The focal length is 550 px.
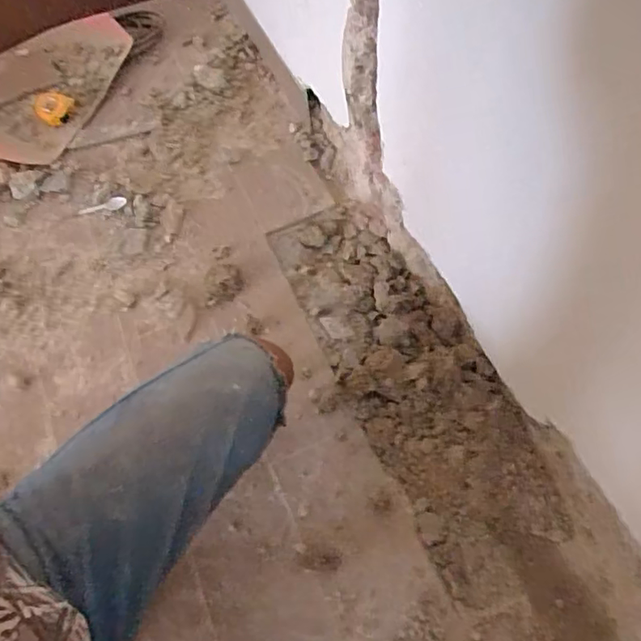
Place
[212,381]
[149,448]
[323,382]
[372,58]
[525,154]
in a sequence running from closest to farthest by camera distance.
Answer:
[525,154] < [149,448] < [212,381] < [372,58] < [323,382]

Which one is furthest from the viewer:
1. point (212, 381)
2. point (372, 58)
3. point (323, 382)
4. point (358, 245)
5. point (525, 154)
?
point (358, 245)

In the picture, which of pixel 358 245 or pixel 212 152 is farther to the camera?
pixel 212 152

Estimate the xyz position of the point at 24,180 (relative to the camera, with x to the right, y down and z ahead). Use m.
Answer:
(-0.566, -0.269, 1.059)

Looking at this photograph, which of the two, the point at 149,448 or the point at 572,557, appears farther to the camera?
the point at 572,557

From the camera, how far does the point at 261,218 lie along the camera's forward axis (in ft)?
3.312

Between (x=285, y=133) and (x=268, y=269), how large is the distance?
1.002 ft

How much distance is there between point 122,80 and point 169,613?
1028 mm

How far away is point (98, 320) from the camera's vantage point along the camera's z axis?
0.928 meters

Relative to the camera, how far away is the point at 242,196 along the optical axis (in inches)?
40.76

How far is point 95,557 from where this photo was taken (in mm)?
532

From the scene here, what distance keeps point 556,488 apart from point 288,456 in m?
0.371

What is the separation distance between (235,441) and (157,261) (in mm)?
486

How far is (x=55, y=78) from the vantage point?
1.117 meters

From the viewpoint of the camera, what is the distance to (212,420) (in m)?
0.616

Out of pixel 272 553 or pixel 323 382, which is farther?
pixel 323 382

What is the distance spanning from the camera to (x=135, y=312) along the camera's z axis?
3.040 ft

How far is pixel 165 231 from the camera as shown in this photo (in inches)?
39.55

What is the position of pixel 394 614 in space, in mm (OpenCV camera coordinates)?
(95, 376, 706)

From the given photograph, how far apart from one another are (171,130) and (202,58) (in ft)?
0.713

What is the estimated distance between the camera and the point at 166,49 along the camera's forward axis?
48.64 inches

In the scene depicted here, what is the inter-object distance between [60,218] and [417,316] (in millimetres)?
684

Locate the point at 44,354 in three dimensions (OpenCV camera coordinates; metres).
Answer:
(-0.452, 0.055, 0.907)
